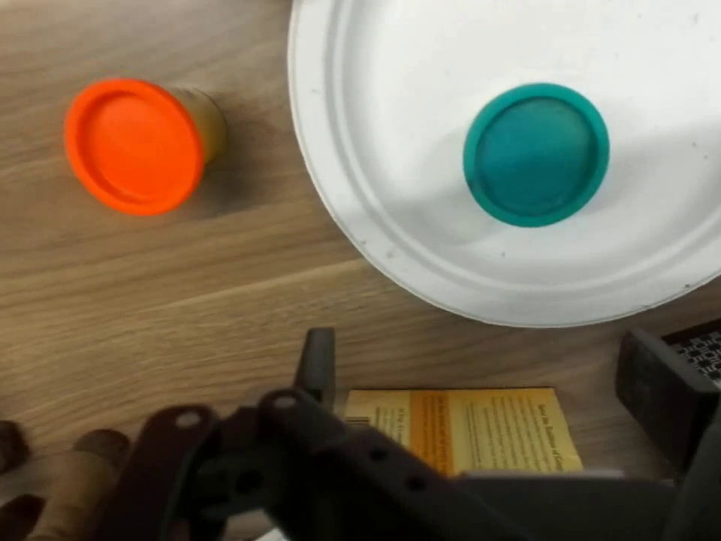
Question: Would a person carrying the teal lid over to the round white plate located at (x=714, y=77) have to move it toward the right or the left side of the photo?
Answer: Right

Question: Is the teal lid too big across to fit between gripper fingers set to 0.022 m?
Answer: Yes

